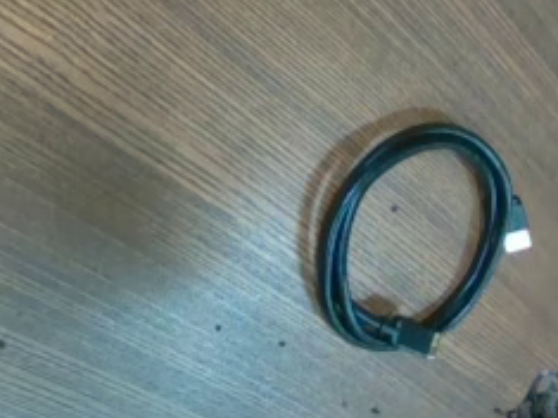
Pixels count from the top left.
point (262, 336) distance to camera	35.0 cm
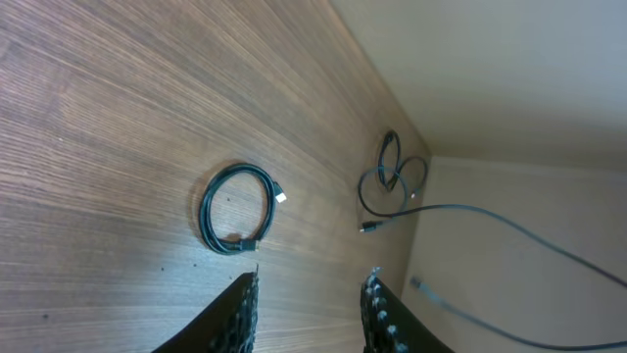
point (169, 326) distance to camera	33.6 cm
